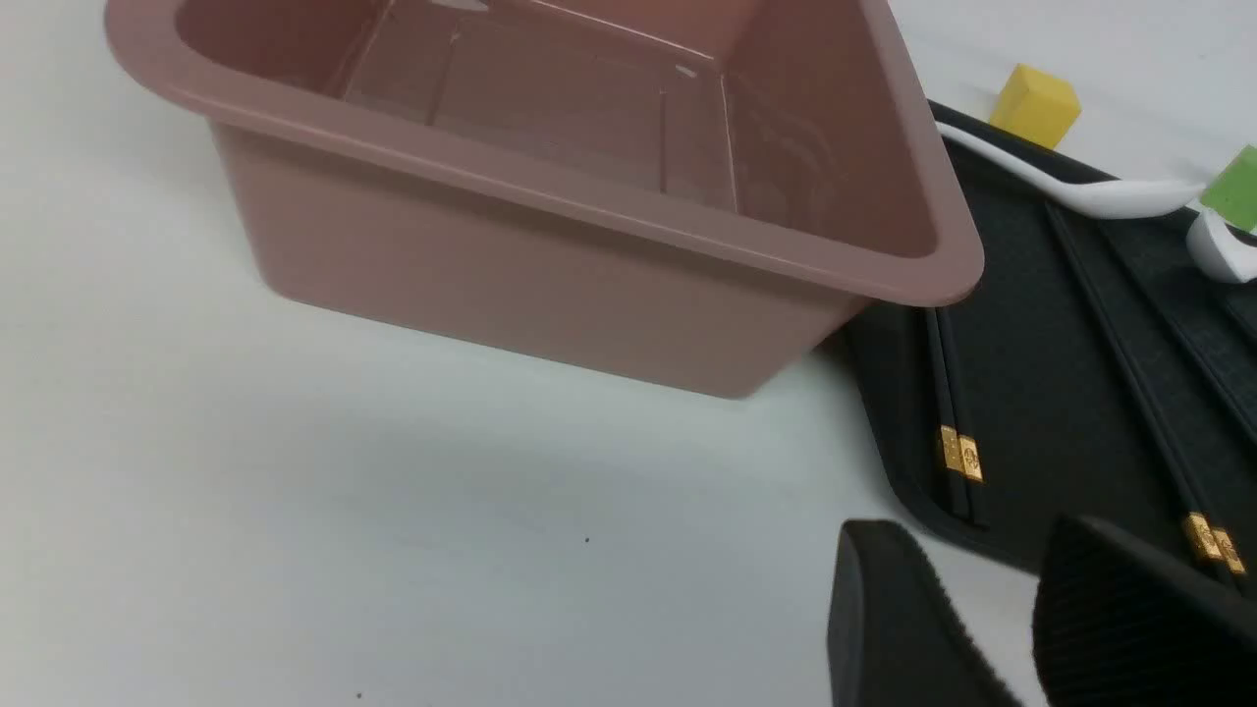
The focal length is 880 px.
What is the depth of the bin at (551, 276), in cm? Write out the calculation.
Physical size ≈ 20.6 cm
Edge pixels: (235, 199), (963, 199)
Size in the image = 963 - 235 = 728 px
Depth = focal length × physical size / size in the image = 880 × 20.6 / 728 = 24.9 cm
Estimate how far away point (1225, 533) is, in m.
0.334
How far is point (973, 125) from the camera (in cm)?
49.8
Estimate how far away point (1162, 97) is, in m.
0.652
